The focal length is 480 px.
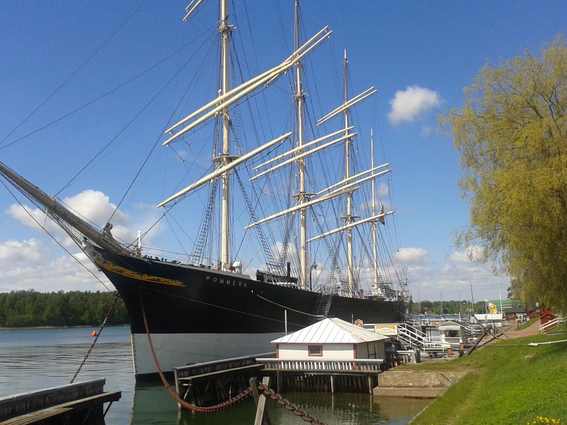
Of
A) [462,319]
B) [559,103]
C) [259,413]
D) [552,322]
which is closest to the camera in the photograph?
[259,413]

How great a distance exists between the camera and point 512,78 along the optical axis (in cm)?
1527

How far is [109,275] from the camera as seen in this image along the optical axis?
76.7 feet

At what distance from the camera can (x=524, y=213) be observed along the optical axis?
12977 mm

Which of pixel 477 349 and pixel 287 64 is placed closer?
pixel 477 349

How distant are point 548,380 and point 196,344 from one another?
17.2 m

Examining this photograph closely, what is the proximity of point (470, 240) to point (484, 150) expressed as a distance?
2.96 metres

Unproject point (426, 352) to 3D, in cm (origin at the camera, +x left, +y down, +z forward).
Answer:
(-842, 825, 2823)

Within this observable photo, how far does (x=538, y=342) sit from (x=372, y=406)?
8.58m

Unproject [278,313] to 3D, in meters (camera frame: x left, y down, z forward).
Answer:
(0.30, 6.24, 29.61)

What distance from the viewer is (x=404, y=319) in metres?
58.6

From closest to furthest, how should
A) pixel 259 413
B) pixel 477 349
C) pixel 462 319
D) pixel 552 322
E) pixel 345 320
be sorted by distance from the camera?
pixel 259 413 → pixel 477 349 → pixel 552 322 → pixel 345 320 → pixel 462 319

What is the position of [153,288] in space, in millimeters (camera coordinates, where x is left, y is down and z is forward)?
(6394, 3752, 23578)

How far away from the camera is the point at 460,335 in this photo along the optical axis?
3158 cm

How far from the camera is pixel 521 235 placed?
44.7 ft

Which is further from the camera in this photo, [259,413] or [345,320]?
[345,320]

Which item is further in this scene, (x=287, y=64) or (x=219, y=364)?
(x=287, y=64)

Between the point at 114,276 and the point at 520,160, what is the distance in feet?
60.1

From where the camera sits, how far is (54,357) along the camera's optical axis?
4519cm

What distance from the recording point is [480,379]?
16312mm

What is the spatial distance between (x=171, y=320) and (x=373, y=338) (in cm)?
987

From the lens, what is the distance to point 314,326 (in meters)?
22.9

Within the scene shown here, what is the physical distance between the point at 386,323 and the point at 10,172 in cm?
3743
